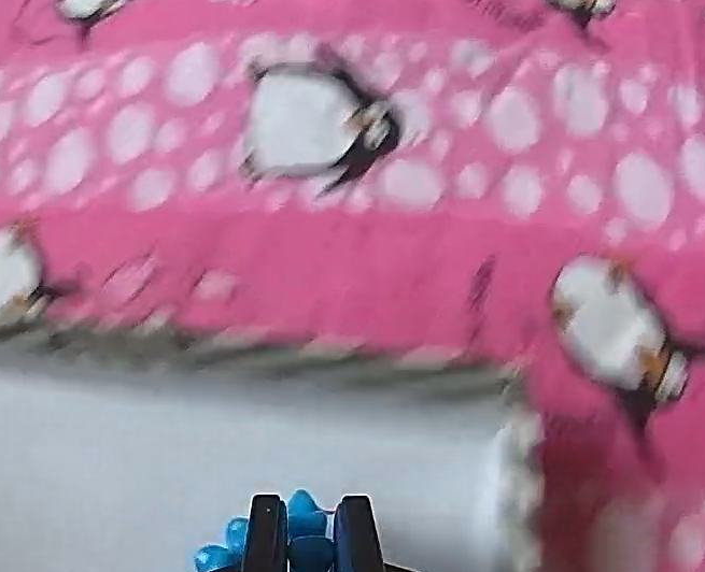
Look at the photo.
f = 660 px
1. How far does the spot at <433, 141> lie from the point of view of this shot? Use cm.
around 20.7 centimeters
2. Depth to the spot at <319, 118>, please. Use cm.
around 21.3 centimeters
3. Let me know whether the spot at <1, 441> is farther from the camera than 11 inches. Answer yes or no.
no
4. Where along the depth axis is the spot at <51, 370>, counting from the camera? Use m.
around 0.175 meters
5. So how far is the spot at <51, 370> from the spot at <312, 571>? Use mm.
around 105 millimeters
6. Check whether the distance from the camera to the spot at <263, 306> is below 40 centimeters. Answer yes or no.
yes
